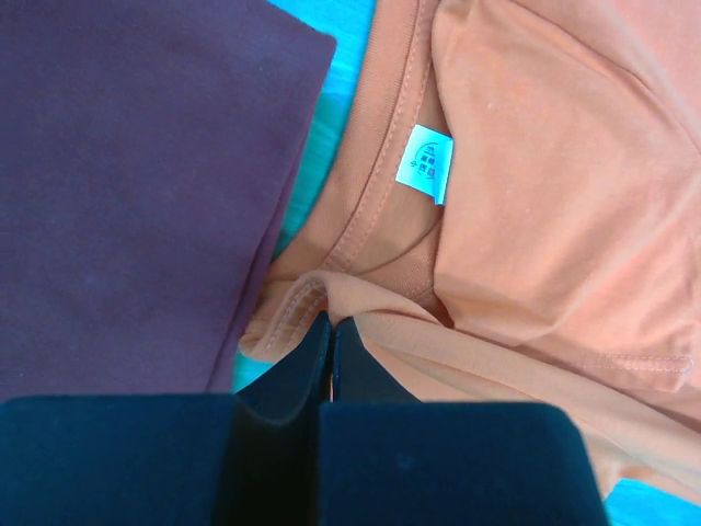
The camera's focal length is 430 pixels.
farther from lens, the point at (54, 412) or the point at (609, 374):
the point at (609, 374)
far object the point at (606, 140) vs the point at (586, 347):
the point at (586, 347)
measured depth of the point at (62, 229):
13.6 centimetres
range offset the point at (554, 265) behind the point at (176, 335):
4.6 centimetres
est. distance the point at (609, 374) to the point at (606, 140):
12.4 centimetres
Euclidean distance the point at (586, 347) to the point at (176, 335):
20.0 centimetres
